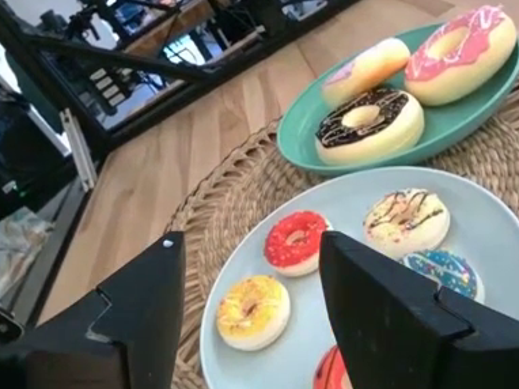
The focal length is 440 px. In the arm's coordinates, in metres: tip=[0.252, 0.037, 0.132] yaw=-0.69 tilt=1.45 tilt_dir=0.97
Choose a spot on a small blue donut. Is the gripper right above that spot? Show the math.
Small blue donut: pixel (436, 264)
Spot straight below the gripper: below the picture
Error right in the picture ≈ 0.038 m
Error up in the picture ≈ 0.089 m
Picture right, in the arm's axes = (cos(yaw), sin(yaw)) = (cos(-0.69), sin(-0.69)) = (0.771, -0.637)
Picture up, in the arm's axes = (-sin(yaw), cos(yaw)) = (0.637, 0.771)
Move = error right × picture right + error up × picture up = 0.038 × (0.771, -0.637) + 0.089 × (0.637, 0.771) = (0.086, 0.044) m
Target = tip + move = (0.252, 0.037) + (0.086, 0.044) = (0.338, 0.081) m
Distance to move = √(0.086² + 0.044²) = 0.097 m
Lined up (within 0.02 m)? 0.097 ≥ 0.02, so no
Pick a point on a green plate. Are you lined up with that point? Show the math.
Green plate: pixel (463, 121)
Spot straight below the gripper: below the picture
Error right in the picture ≈ 0.101 m
Error up in the picture ≈ 0.184 m
Picture right, in the arm's axes = (cos(yaw), sin(yaw)) = (cos(-0.69), sin(-0.69)) = (0.771, -0.637)
Picture up, in the arm's axes = (-sin(yaw), cos(yaw)) = (0.637, 0.771)
Move = error right × picture right + error up × picture up = 0.101 × (0.771, -0.637) + 0.184 × (0.637, 0.771) = (0.195, 0.078) m
Target = tip + move = (0.252, 0.037) + (0.195, 0.078) = (0.447, 0.115) m
Distance to move = √(0.195² + 0.078²) = 0.210 m
Lined up (within 0.02 m)? 0.210 ≥ 0.02, so no
